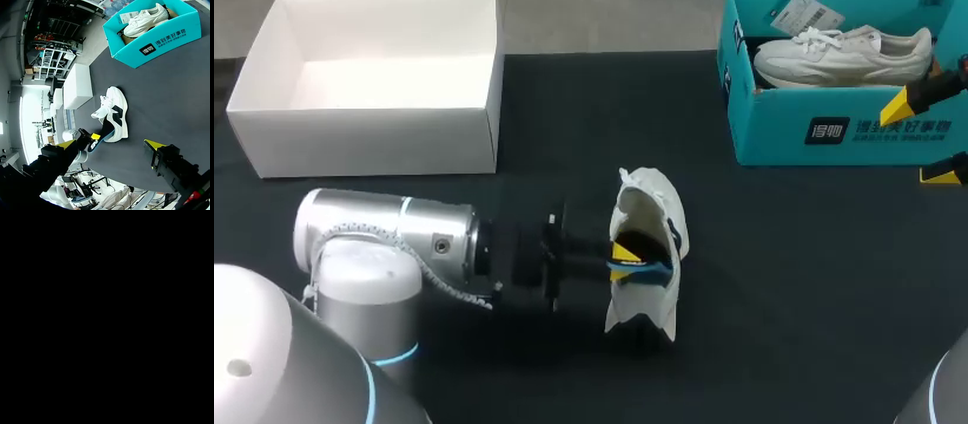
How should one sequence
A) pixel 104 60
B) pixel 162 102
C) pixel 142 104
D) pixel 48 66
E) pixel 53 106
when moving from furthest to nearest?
1. pixel 48 66
2. pixel 53 106
3. pixel 104 60
4. pixel 142 104
5. pixel 162 102

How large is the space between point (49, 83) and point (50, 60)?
4.437ft

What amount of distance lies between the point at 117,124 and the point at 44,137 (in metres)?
4.46

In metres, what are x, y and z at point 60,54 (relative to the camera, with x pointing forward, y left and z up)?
(2.906, 1.748, 1.995)

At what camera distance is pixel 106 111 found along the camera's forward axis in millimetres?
427

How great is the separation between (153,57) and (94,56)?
2.19 metres

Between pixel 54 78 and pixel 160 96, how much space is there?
13.011 ft

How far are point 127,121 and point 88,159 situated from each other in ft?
2.10

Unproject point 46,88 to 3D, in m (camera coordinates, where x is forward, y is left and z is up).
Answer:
(4.159, 3.136, 0.868)

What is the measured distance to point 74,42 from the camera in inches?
109.78

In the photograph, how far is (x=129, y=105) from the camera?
449mm

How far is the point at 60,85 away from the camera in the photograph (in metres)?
3.55

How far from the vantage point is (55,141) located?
3.76 m

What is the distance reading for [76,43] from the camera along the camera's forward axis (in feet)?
9.28

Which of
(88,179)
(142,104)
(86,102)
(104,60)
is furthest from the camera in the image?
(88,179)

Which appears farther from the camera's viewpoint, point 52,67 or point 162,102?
point 52,67

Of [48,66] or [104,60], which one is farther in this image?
[48,66]

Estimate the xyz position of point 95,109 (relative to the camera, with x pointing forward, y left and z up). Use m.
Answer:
(0.686, 0.070, -0.031)

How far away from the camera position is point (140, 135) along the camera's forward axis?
391 millimetres

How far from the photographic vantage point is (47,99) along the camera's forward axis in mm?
3948

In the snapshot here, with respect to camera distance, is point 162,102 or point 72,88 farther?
point 72,88

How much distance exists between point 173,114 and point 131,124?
211mm

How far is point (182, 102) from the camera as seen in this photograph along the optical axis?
248 millimetres
